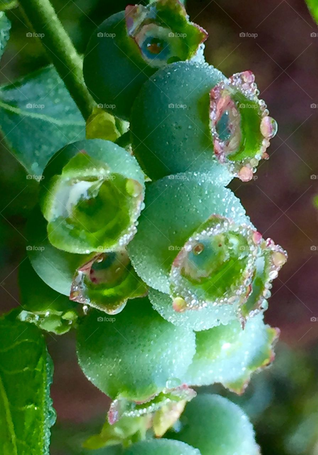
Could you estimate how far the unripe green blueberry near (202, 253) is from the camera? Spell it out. six centimetres
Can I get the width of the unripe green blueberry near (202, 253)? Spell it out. one centimetre
